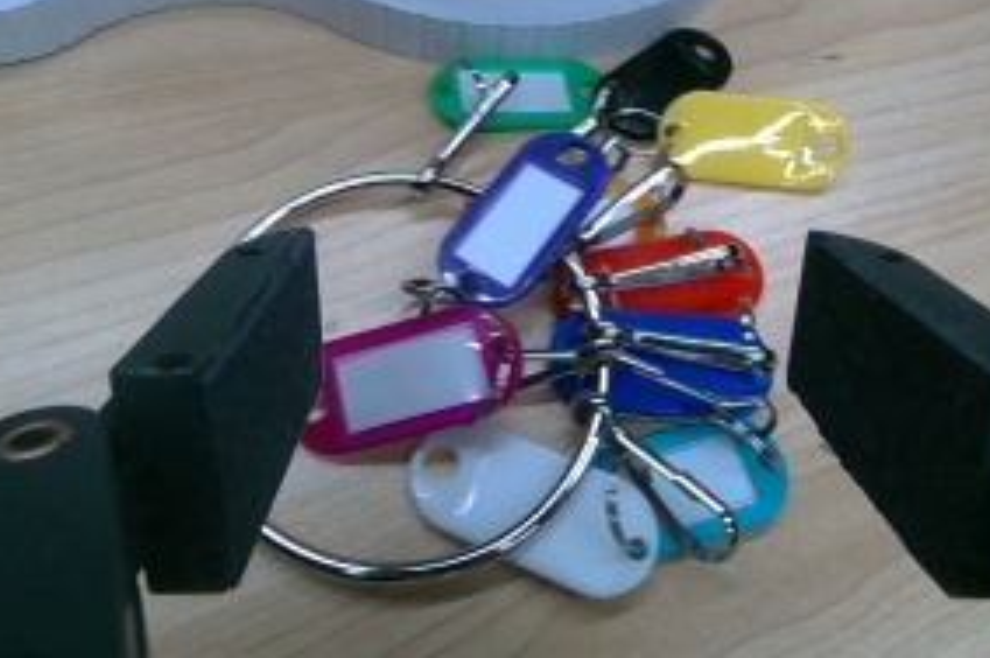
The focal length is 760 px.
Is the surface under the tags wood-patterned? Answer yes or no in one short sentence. Yes, the surface has a light wood-grain pattern.
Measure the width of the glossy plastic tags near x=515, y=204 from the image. 2.0 cm
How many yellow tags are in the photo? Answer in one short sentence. There is one yellow tag.
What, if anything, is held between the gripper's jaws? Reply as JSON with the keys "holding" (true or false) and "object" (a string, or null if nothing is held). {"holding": false, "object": null}
